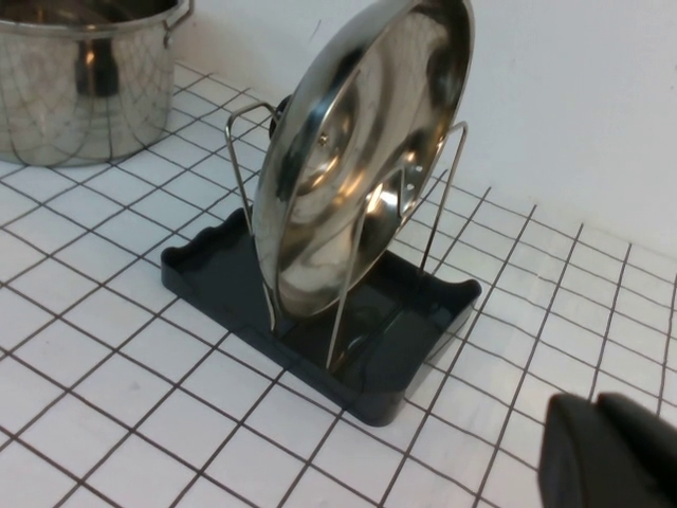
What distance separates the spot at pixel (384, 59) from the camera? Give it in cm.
The photo places the spot at pixel (384, 59) at a depth of 38.3 cm.
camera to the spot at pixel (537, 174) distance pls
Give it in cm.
Measured from the camera, the spot at pixel (537, 174) is 64.7 cm away.
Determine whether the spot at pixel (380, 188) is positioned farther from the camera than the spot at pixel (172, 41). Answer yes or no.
no
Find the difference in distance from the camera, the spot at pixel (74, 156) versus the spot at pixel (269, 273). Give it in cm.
The depth gap between the spot at pixel (269, 273) and the farther spot at pixel (74, 156) is 19.7 cm.
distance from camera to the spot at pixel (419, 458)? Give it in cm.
From the lens, the spot at pixel (419, 458) is about 40.5 cm away.
